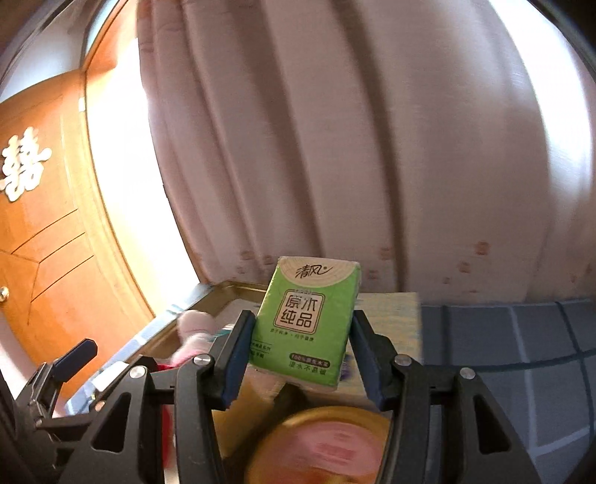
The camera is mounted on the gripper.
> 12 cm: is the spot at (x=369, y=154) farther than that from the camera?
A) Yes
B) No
A
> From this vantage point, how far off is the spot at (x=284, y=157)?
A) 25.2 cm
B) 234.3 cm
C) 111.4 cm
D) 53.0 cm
A
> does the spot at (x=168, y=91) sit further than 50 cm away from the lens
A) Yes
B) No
B
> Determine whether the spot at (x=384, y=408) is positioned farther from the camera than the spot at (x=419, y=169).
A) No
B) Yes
A
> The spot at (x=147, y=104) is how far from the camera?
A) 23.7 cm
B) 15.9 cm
A
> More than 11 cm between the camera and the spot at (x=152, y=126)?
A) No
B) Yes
B
